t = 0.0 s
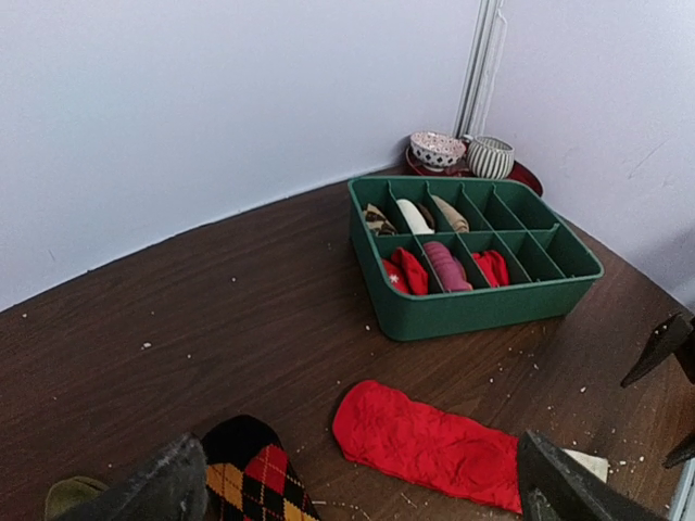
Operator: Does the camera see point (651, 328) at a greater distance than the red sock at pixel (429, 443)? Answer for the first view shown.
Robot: yes
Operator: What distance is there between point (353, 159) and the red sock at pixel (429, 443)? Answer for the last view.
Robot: 533 millimeters
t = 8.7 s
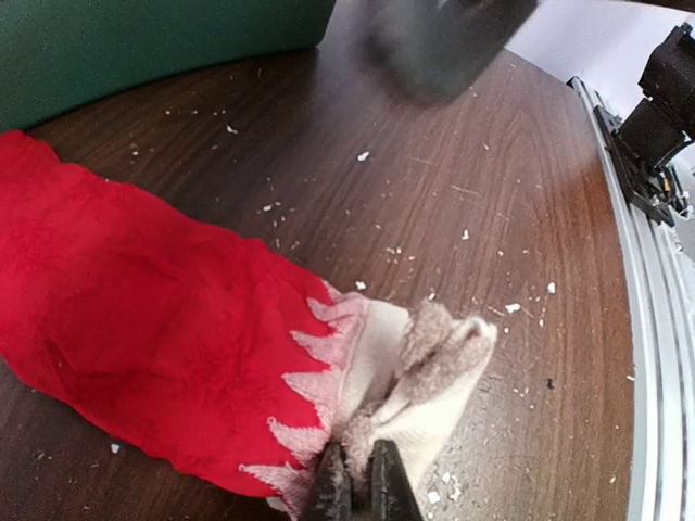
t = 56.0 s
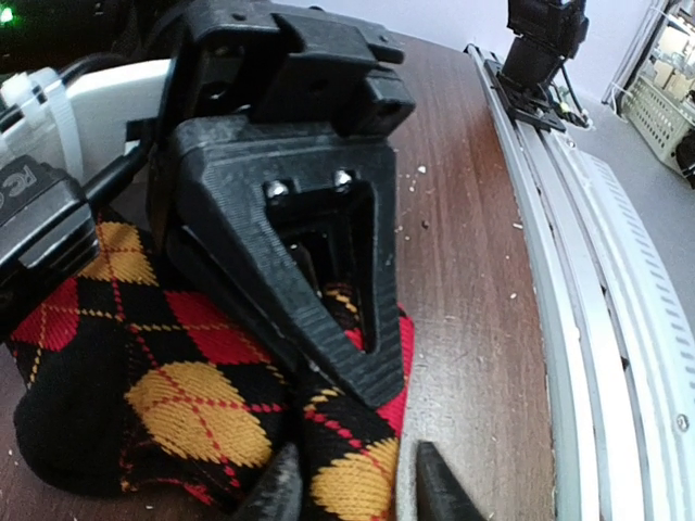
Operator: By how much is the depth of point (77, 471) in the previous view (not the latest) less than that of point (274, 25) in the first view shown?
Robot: 346 millimeters
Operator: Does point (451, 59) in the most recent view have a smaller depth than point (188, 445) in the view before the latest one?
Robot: no
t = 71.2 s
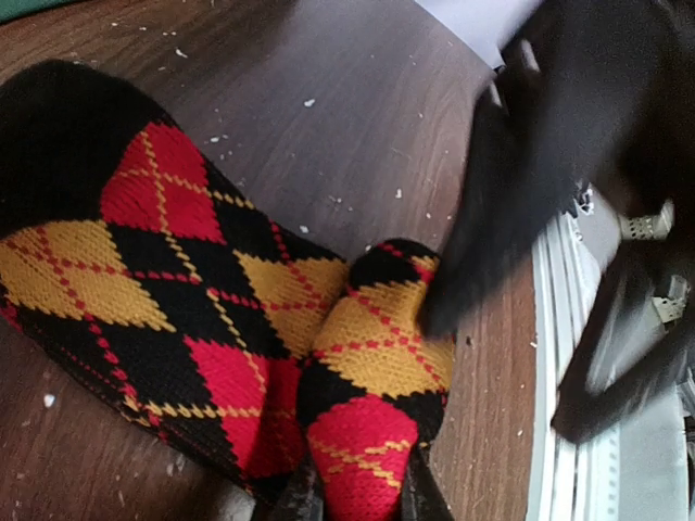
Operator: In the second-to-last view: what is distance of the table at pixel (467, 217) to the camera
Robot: 199 millimeters
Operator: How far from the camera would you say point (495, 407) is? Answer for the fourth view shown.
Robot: 157 millimeters
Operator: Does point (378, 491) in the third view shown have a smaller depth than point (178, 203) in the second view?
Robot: yes
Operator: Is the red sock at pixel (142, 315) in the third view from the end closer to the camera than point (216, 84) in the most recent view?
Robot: yes
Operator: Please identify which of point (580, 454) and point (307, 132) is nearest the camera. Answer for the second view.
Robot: point (580, 454)
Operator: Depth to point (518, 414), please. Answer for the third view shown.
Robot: 127 millimeters
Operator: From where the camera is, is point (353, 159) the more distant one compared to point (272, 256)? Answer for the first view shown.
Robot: yes
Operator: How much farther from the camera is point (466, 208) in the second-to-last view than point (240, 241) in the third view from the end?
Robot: 92 millimeters
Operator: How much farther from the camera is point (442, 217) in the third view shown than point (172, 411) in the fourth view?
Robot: 126 millimeters
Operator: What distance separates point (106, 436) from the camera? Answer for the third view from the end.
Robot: 84 millimeters
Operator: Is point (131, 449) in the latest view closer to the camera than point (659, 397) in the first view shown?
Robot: yes
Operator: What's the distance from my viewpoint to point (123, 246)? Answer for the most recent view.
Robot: 75 millimeters
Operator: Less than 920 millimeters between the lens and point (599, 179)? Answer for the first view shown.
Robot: yes
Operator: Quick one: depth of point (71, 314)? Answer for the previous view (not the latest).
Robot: 101 millimeters
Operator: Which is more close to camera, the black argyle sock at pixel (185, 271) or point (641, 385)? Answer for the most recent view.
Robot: point (641, 385)
